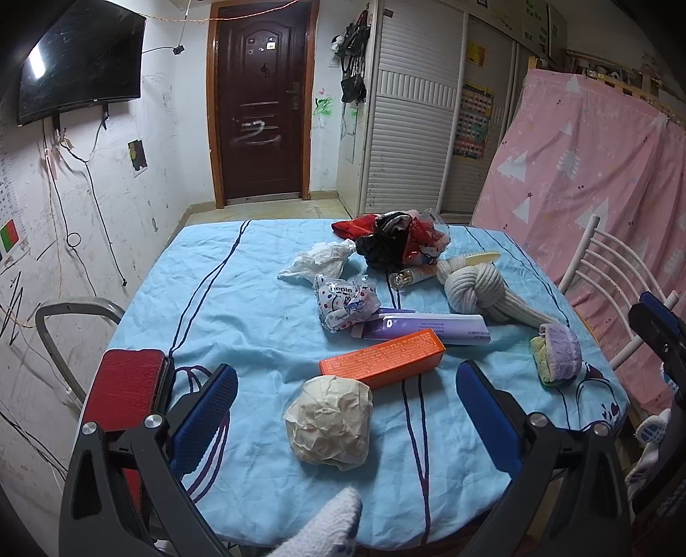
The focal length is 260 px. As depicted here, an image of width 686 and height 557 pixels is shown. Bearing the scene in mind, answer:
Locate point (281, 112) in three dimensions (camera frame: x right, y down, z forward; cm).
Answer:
(-55.1, -156.4, 185.3)

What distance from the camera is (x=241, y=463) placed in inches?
5.27

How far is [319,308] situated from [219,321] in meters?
0.096

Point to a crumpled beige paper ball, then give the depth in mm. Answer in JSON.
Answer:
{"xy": [329, 426], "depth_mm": 126}

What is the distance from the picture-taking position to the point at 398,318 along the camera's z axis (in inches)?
8.94

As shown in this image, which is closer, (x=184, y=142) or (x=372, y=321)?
(x=372, y=321)

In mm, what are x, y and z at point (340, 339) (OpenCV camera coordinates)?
(-4, 41, 224)

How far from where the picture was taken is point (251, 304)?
248 millimetres

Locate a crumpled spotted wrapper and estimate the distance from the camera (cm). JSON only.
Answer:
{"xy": [345, 306], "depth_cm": 21.6}

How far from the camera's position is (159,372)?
0.160m

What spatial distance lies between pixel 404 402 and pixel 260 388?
0.107 meters

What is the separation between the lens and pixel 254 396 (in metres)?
0.173

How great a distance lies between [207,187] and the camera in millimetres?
2063

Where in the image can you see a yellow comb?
[479,259]

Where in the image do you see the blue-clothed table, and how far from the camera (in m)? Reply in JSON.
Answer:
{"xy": [223, 317], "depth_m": 0.230}

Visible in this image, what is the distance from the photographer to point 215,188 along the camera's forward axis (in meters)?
2.072

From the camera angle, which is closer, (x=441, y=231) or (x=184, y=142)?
(x=441, y=231)

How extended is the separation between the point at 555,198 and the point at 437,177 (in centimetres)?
108.6

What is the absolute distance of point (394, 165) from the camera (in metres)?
1.803

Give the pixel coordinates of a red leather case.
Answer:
[122, 392]

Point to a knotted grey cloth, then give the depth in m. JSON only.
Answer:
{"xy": [479, 291], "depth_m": 0.228}

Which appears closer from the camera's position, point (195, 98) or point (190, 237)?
point (190, 237)

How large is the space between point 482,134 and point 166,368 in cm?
255.8
